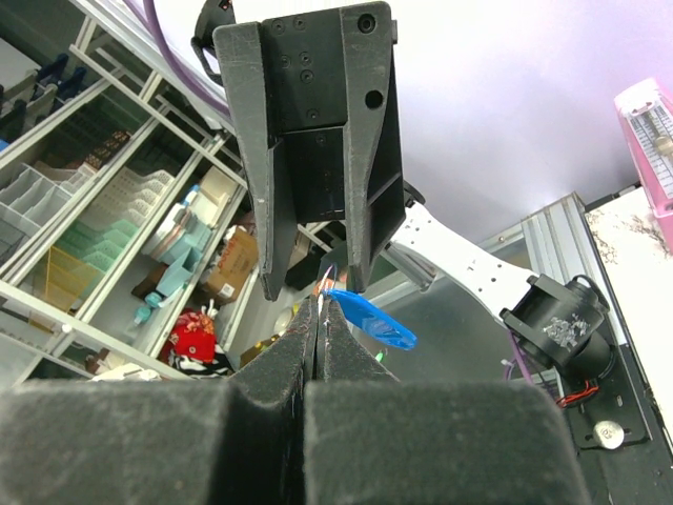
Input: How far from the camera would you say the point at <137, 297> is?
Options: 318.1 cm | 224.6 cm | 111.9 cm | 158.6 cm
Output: 224.6 cm
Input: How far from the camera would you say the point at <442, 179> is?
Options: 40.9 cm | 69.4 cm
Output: 69.4 cm
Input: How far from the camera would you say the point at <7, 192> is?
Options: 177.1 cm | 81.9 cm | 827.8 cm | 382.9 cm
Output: 177.1 cm
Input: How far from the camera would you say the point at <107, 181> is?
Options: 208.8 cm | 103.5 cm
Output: 208.8 cm
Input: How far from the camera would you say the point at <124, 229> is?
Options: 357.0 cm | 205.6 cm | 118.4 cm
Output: 205.6 cm
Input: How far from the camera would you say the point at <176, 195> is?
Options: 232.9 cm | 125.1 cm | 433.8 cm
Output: 232.9 cm
